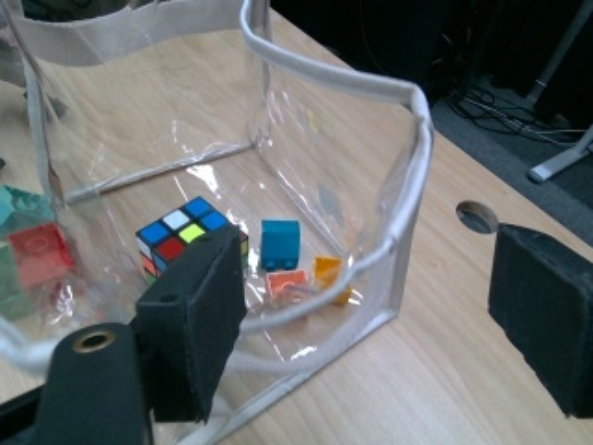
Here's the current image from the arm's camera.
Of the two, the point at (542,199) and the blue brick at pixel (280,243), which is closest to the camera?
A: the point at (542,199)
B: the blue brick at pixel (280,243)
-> B
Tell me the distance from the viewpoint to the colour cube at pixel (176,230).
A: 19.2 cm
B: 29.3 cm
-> B
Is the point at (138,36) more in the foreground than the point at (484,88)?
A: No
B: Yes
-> B
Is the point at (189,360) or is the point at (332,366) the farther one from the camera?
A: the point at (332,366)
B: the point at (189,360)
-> A
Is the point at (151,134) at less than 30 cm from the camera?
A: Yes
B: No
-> B
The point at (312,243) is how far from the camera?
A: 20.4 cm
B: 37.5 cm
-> B
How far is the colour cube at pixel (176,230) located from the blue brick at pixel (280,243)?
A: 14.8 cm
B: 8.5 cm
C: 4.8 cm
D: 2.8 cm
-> B
